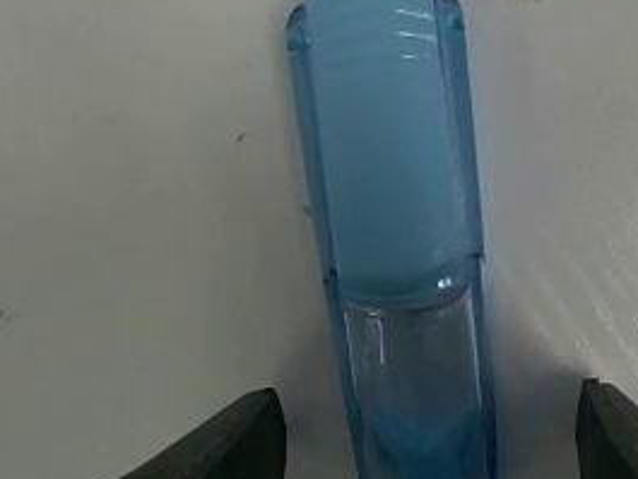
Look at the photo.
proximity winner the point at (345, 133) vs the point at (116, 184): The point at (345, 133).
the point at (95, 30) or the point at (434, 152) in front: The point at (434, 152).
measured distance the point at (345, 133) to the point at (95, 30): 0.047 m.
